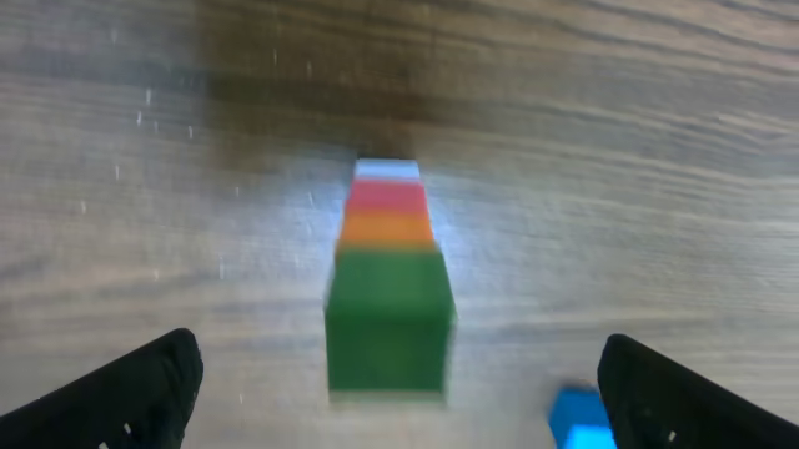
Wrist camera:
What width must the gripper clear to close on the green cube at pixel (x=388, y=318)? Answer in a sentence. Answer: I'd put it at 25 mm.
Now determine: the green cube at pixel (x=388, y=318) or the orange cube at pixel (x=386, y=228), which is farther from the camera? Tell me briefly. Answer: The orange cube.
